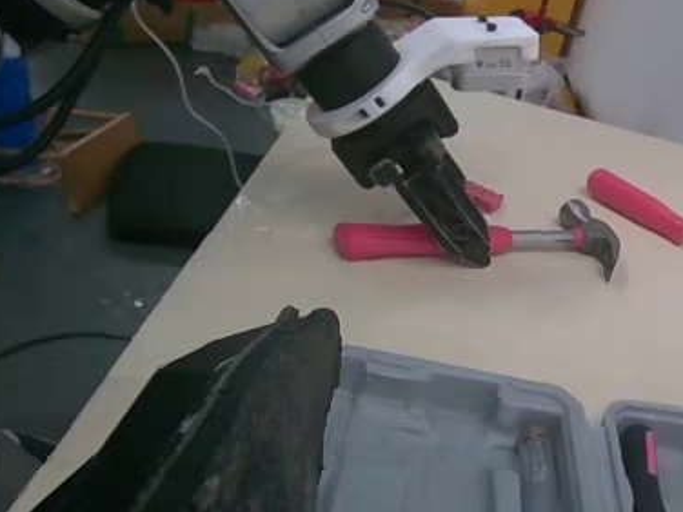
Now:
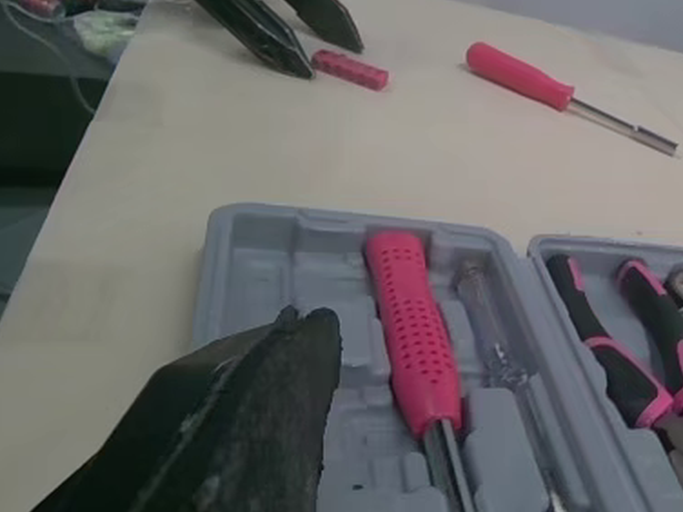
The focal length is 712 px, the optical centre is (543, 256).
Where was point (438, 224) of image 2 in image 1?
[507, 378]
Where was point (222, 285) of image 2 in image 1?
hidden
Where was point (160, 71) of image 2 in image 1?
[288, 186]
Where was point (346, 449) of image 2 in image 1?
out of view
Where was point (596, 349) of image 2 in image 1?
out of view
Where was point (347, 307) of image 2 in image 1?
[389, 472]
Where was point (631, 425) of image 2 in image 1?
out of view
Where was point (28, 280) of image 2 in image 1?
[104, 399]
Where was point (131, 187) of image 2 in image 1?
[227, 306]
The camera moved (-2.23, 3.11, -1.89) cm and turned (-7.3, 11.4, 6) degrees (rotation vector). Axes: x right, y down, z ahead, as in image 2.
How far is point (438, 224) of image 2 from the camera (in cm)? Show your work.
Same point in image 1: (507, 378)
Lens distortion: small
With the camera's turn undone = (507, 378) rotated by (7.3, -11.4, -6) degrees = (372, 299)
Parallax in y = 299 - 224 = 75 px
Pixels from centre = 299 - 256 = 43 px
Depth = (focal length · move down - pixels from centre · move ahead) / parallax = (712 · 3.11 - 43 · (-1.89)) / 75 = (2214.32 - (-81.27)) / 75 = 2295.59 / 75 = 30.6 cm
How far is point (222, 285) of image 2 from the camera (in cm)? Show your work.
Same point in image 1: hidden, so can't triangulate
Estimated depth ≈ 23.4 cm
